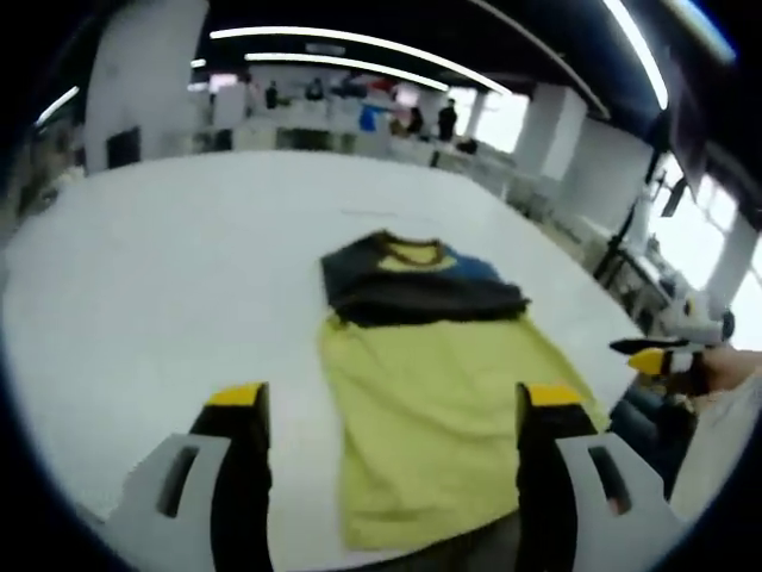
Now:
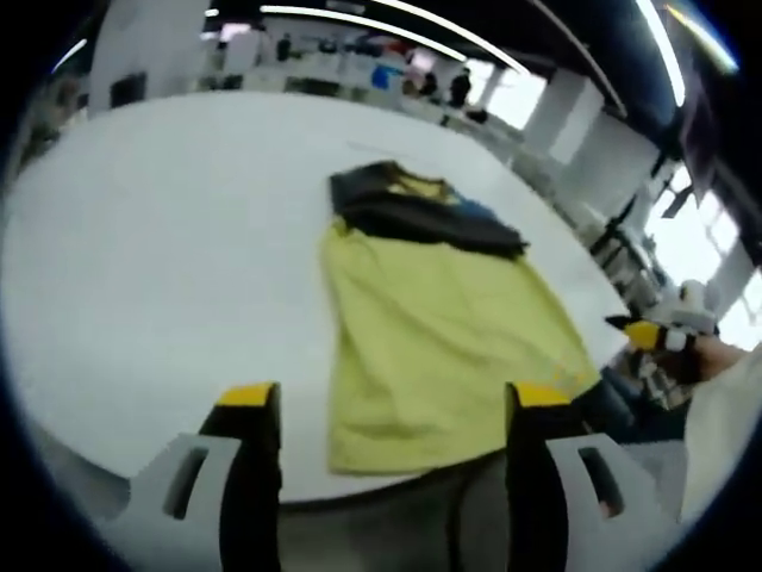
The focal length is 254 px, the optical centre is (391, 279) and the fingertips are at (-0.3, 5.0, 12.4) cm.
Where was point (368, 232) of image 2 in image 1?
[364, 324]
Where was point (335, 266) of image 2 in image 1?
[333, 367]
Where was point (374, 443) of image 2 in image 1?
[380, 525]
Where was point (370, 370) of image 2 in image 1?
[373, 467]
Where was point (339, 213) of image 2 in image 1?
[333, 306]
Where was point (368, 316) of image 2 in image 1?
[369, 416]
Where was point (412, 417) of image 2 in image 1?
[415, 502]
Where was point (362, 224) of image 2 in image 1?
[357, 316]
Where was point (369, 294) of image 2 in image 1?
[369, 393]
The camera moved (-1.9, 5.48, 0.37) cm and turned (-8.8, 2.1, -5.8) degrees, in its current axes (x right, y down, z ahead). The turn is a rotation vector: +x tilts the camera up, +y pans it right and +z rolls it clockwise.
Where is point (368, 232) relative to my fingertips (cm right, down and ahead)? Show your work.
Same point in image 1: (364, 324)
Lens distortion: small
With the camera's turn undone = (364, 324) rotated by (8.8, -2.1, 5.8) degrees = (353, 281)
Disparity in y = 281 - 232 = 49 px
Pixels from centre = 281 - 279 = 2 px
Depth = (focal length * move down - pixels from centre * move ahead) / disparity = (254 * 5.48 - 2 * 0.37) / 49 = (1391.92 - 0.74) / 49 = 1391.18 / 49 = 28.4 cm
Right of the camera = (x - centre x) * depth / focal length = (368 - 391) * 28.4 / 254 = -2.6 cm
Down from the camera = (y - centre y) * depth / focal length = (232 - 279) * 28.4 / 254 = -5.3 cm
From the fingertips = (right, down, depth) - fingertips = (-2.6, -5.3, 28.4) - (-0.3, 5.0, 12.4) = (-2.3, -10.3, 16.0) cm
Between the fingers? no
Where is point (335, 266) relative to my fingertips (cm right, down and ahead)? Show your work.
Same point in image 1: (333, 367)
Lens distortion: too large to triangulate
Depth: about 23.8 cm
Right of the camera = (x - centre x) * depth / focal length = (335 - 391) * 23.8 / 254 = -5.2 cm
Down from the camera = (y - centre y) * depth / focal length = (266 - 279) * 23.8 / 254 = -1.2 cm
From the fingertips = (right, down, depth) - fingertips = (-5.2, -1.2, 23.8) - (-0.3, 5.0, 12.4) = (-4.9, -6.2, 11.4) cm
Between the fingers? no
